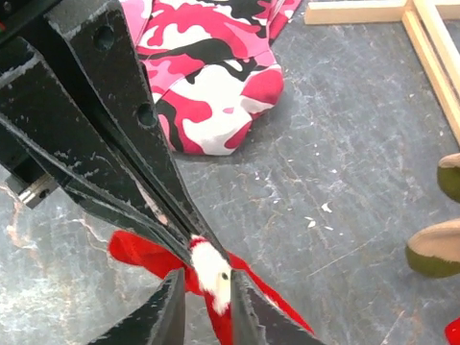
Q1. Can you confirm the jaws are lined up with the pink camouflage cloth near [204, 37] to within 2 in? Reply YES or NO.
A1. NO

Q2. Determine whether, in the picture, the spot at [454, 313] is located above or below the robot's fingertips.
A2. In the picture, the spot at [454, 313] is below the robot's fingertips.

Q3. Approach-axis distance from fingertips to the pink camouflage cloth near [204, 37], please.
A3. 36.4 cm from the fingertips.

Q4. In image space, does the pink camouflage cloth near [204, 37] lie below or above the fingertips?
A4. In the photo, the pink camouflage cloth near [204, 37] is above the fingertips.

